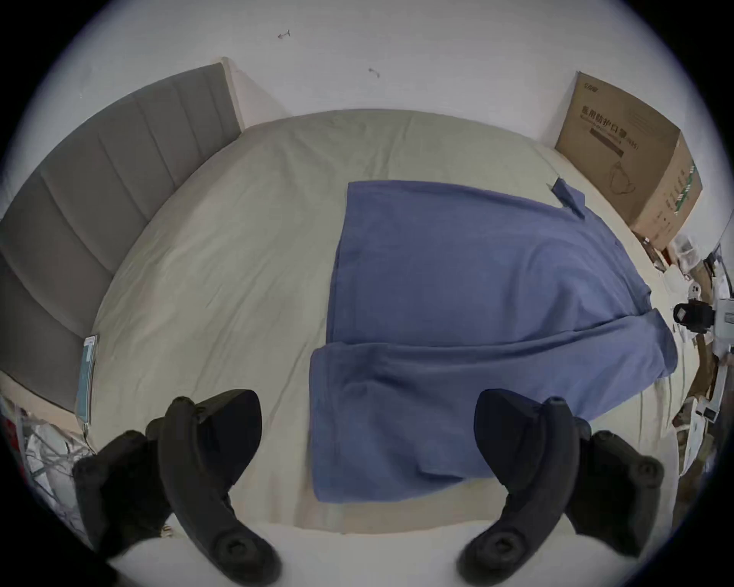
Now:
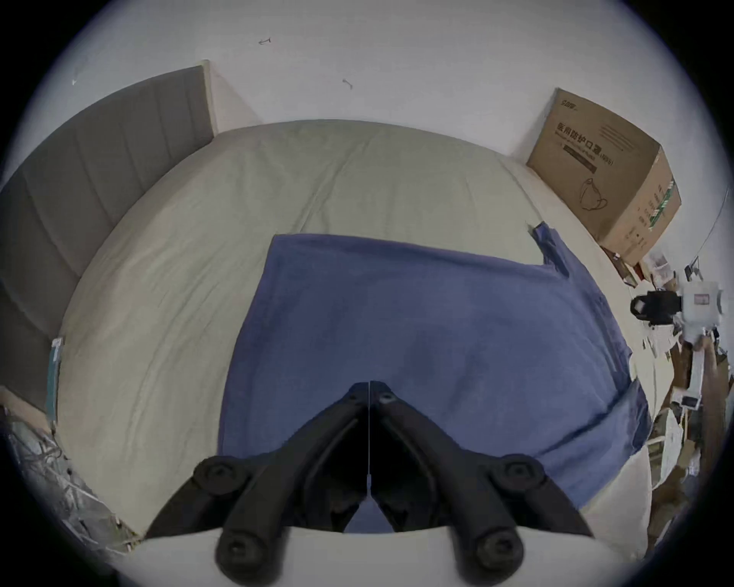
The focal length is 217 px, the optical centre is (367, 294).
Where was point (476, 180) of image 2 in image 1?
[515, 165]
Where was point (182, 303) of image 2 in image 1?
[247, 288]
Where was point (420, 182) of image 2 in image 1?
[467, 167]
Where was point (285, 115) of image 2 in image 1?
[313, 107]
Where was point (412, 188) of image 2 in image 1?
[461, 173]
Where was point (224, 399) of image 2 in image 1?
[311, 384]
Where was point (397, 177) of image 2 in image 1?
[444, 162]
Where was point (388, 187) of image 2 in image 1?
[439, 171]
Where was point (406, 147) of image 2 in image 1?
[443, 133]
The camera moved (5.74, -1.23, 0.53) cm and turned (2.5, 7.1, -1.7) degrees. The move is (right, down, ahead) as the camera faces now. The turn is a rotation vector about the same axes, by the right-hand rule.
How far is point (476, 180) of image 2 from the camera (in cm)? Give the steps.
In image 1: (515, 165)
Lens distortion: too large to triangulate
Estimated depth ≈ 45.8 cm
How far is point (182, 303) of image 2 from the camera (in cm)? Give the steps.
In image 1: (247, 288)
Lens distortion: too large to triangulate
Estimated depth ≈ 19.6 cm
